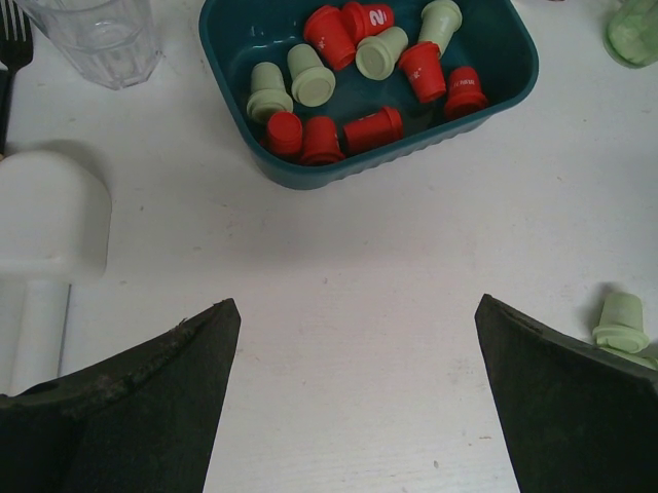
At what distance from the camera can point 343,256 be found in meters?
0.320

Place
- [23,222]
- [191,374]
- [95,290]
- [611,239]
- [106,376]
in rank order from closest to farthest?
[106,376] → [191,374] → [23,222] → [95,290] → [611,239]

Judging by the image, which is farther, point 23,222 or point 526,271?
point 526,271

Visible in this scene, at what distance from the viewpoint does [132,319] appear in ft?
0.939

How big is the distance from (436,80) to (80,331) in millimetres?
336

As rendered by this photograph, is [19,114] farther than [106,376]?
Yes

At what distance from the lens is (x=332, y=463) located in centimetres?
28.6

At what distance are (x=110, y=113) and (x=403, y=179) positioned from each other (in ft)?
0.796

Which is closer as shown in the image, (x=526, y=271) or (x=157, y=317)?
(x=157, y=317)

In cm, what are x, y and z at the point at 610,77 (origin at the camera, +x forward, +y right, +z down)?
(40.4, 28.5, -17.4)

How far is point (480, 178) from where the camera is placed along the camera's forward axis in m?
0.355

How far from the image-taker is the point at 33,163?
25.8cm

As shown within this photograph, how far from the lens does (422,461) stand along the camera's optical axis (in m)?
0.296

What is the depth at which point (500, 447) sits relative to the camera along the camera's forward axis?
1.006 ft

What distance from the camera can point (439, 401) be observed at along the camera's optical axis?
0.307 metres

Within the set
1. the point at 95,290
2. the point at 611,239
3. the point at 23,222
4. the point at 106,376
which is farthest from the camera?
the point at 611,239

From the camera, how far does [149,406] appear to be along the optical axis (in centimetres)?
7.8

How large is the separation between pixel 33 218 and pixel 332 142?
0.678 feet

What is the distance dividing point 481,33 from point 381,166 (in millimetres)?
150

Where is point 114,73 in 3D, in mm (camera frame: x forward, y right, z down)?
(301, -163, -132)

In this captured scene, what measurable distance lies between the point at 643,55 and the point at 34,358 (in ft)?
1.897

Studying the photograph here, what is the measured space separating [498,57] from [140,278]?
34.4 cm

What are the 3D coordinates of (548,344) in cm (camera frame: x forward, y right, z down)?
(9.1, 5.0, 2.2)
